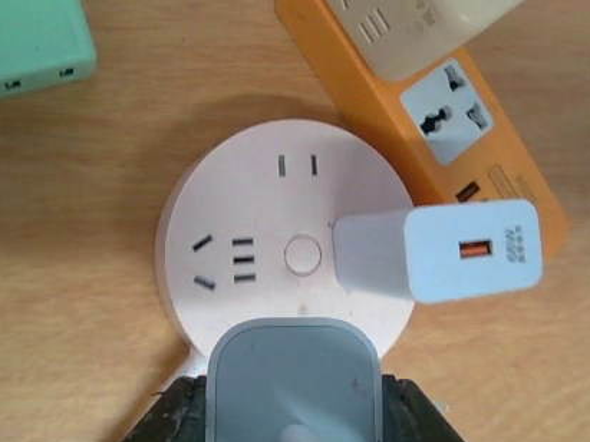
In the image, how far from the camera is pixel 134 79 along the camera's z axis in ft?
0.707

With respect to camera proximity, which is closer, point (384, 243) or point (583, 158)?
point (384, 243)

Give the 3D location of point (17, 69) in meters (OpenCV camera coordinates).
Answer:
(-0.089, -0.049, 0.179)

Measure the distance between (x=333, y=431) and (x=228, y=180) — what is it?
12.4cm

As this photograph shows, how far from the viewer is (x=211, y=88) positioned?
22.6 cm

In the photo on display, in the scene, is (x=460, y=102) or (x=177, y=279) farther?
(x=460, y=102)

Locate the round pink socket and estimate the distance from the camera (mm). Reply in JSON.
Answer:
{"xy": [246, 197], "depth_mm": 199}

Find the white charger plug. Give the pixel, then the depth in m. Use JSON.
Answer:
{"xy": [458, 251], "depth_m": 0.168}

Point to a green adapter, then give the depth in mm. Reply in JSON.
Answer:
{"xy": [13, 9], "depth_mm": 178}

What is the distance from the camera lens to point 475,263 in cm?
17.0

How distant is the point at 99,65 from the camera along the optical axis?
0.211m

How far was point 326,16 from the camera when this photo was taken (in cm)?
21.0

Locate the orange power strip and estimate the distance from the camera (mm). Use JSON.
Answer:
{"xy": [470, 147], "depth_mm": 230}

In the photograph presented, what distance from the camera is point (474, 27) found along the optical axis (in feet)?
0.541

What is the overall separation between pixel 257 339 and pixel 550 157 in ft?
0.803

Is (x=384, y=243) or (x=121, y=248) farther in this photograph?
(x=121, y=248)

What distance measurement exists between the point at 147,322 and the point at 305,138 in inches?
3.59

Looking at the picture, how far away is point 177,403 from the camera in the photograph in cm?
8.3

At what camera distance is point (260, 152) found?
202 mm

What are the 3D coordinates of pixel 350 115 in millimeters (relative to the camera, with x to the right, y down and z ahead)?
(24, -45, 240)

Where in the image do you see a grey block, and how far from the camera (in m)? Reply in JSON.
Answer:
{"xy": [295, 368], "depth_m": 0.086}

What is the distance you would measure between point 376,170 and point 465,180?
0.130 ft
